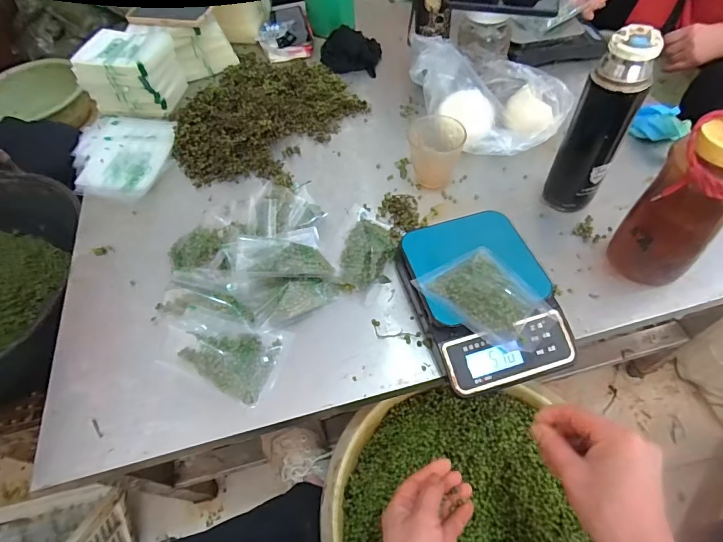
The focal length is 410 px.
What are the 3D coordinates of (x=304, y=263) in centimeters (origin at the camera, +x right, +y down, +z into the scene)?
(-7.4, -1.0, 53.0)

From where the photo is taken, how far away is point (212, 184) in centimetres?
68.5

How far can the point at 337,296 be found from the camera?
0.549m

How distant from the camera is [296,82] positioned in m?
0.760

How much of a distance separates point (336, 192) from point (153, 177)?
12.19 inches

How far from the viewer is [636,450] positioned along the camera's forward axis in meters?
0.316

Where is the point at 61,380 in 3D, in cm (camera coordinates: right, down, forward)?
(-36.4, 13.4, 50.1)

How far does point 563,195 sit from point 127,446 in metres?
0.638

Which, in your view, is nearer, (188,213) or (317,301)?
(317,301)

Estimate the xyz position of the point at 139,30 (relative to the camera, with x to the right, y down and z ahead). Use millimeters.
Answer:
(-415, -451, 773)

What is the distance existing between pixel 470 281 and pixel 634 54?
285mm

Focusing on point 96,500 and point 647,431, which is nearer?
point 96,500

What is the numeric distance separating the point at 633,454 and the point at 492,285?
0.633 feet

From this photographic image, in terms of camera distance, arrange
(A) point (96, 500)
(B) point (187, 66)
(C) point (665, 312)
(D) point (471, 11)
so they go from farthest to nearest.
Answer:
(B) point (187, 66), (A) point (96, 500), (D) point (471, 11), (C) point (665, 312)

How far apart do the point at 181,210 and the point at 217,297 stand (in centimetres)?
20.3

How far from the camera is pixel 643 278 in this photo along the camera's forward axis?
510 millimetres

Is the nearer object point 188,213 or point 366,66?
point 188,213

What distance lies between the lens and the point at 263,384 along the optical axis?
485mm

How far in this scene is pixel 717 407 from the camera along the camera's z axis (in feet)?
2.771

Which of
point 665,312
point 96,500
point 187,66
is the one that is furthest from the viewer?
point 187,66

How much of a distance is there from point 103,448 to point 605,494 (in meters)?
0.485

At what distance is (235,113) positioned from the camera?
2.305 feet

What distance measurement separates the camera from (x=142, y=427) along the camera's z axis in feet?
1.536
